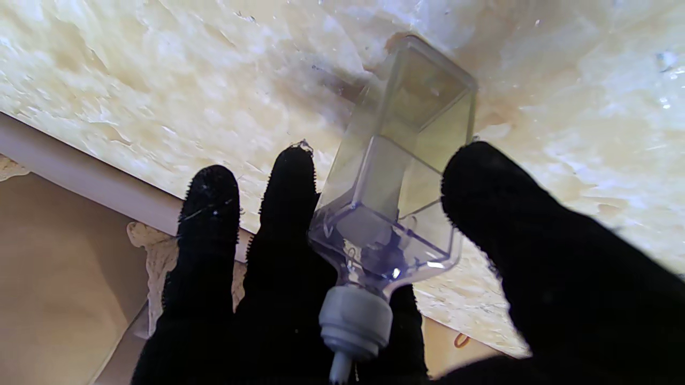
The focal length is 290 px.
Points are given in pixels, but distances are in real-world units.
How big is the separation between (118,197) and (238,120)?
0.220 metres

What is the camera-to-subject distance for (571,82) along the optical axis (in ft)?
0.416

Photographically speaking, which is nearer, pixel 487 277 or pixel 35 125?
pixel 487 277

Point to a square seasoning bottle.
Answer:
(398, 187)

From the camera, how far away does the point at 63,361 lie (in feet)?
0.773

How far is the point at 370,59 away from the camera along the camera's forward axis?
0.153 metres

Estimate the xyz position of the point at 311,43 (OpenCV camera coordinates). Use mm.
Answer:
(-10, -80, 158)

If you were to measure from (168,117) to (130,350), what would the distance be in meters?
0.210

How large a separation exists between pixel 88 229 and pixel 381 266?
0.326 m

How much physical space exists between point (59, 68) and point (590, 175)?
414 millimetres

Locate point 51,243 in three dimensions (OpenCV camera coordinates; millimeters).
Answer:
(-262, 49, 272)

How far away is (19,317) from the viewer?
237mm

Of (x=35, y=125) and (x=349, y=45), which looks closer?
(x=349, y=45)

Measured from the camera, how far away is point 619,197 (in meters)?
0.164

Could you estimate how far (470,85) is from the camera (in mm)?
136

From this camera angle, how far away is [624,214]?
0.172 metres

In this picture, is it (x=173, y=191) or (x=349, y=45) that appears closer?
(x=349, y=45)

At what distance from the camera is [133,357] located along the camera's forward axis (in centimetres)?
25.5
